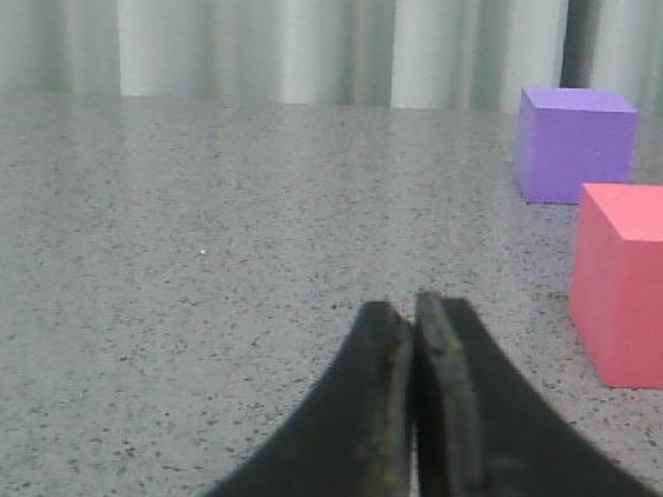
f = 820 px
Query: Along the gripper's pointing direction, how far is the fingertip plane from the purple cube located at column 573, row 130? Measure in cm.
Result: 35.8 centimetres
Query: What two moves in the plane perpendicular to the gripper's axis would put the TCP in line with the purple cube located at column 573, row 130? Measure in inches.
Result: right 3.9 inches, down 2.9 inches
